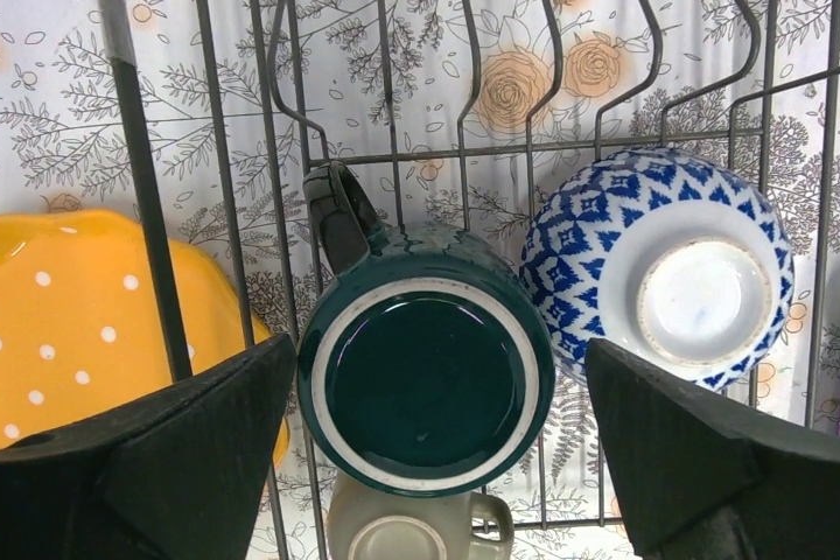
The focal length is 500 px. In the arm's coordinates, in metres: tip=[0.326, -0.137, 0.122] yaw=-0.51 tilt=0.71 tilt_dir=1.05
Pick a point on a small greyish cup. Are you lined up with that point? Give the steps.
Small greyish cup: pixel (419, 531)
Where the gripper would land, going straight down: (436, 348)
Error right in the image ≈ -0.006 m
Error up in the image ≈ -0.086 m
Image right, in the arm's axes = (cos(yaw), sin(yaw)) = (cos(-0.51), sin(-0.51)) = (0.873, -0.488)
Image up, in the arm's axes = (-sin(yaw), cos(yaw)) = (0.488, 0.873)
Move = error right × image right + error up × image up = -0.006 × (0.873, -0.488) + (-0.086) × (0.488, 0.873) = (-0.047, -0.072) m
Goal = tip + move = (0.326, -0.137) + (-0.047, -0.072) = (0.279, -0.209) m
Distance to move = √((-0.047)² + (-0.072)²) = 0.086 m
Lined up (within 0.02 m)? 0.086 ≥ 0.02, so no
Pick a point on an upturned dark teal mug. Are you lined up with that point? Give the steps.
Upturned dark teal mug: pixel (425, 373)
Where the gripper would land, going straight down: (436, 348)
Error right in the image ≈ -0.002 m
Error up in the image ≈ -0.008 m
Image right, in the arm's axes = (cos(yaw), sin(yaw)) = (cos(-0.51), sin(-0.51)) = (0.873, -0.488)
Image up, in the arm's axes = (-sin(yaw), cos(yaw)) = (0.488, 0.873)
Move = error right × image right + error up × image up = -0.002 × (0.873, -0.488) + (-0.008) × (0.488, 0.873) = (-0.006, -0.006) m
Goal = tip + move = (0.326, -0.137) + (-0.006, -0.006) = (0.320, -0.143) m
Distance to move = √((-0.006)² + (-0.006)²) = 0.008 m
Lined up (within 0.02 m)? 0.008 < 0.02, so yes
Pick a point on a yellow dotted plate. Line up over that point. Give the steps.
Yellow dotted plate: pixel (53, 316)
Where the gripper would land, going straight down: (436, 348)
Error right in the image ≈ -0.196 m
Error up in the image ≈ -0.016 m (measured in the arm's xy plane; from this camera angle, the point appears above the landing spot)
Image right, in the arm's axes = (cos(yaw), sin(yaw)) = (cos(-0.51), sin(-0.51)) = (0.873, -0.488)
Image up, in the arm's axes = (-sin(yaw), cos(yaw)) = (0.488, 0.873)
Move = error right × image right + error up × image up = -0.196 × (0.873, -0.488) + (-0.016) × (0.488, 0.873) = (-0.179, 0.082) m
Goal = tip + move = (0.326, -0.137) + (-0.179, 0.082) = (0.147, -0.055) m
Distance to move = √((-0.179)² + 0.082²) = 0.197 m
Lined up already (within 0.02 m)? 0.197 ≥ 0.02, so no
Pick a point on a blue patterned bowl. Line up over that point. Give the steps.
Blue patterned bowl: pixel (659, 268)
Where the gripper would land, going straight down: (436, 348)
Error right in the image ≈ 0.079 m
Error up in the image ≈ 0.020 m
Image right, in the arm's axes = (cos(yaw), sin(yaw)) = (cos(-0.51), sin(-0.51)) = (0.873, -0.488)
Image up, in the arm's axes = (-sin(yaw), cos(yaw)) = (0.488, 0.873)
Move = error right × image right + error up × image up = 0.079 × (0.873, -0.488) + 0.020 × (0.488, 0.873) = (0.079, -0.021) m
Goal = tip + move = (0.326, -0.137) + (0.079, -0.021) = (0.405, -0.158) m
Distance to move = √(0.079² + (-0.021)²) = 0.082 m
Lined up already (within 0.02 m)? 0.082 ≥ 0.02, so no
